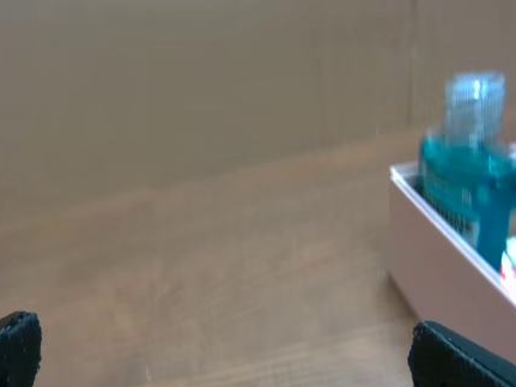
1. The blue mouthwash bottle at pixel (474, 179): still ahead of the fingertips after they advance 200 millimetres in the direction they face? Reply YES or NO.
NO
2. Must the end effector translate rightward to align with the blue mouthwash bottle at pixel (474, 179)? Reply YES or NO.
YES
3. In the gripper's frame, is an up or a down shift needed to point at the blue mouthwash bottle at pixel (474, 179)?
down
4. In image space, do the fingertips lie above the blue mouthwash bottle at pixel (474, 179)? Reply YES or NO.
NO
